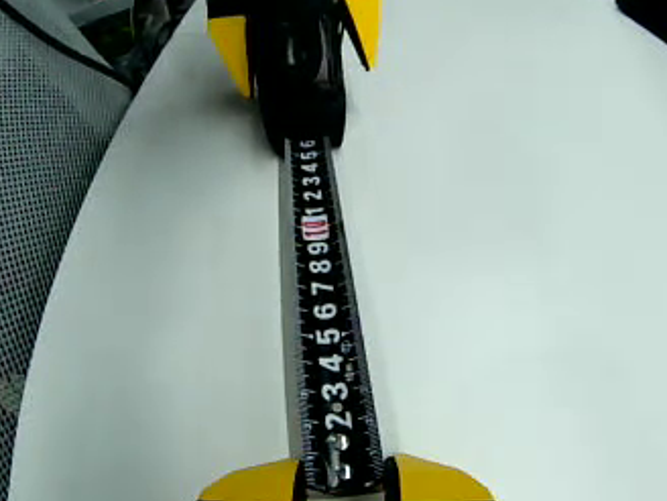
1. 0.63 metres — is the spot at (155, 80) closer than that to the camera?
Yes
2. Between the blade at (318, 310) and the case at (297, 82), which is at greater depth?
The case
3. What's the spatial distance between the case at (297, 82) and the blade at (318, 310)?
0.114 metres
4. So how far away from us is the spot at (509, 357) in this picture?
0.147 metres
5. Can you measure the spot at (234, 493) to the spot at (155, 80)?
0.318 metres
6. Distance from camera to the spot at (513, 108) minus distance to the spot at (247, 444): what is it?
0.111 metres
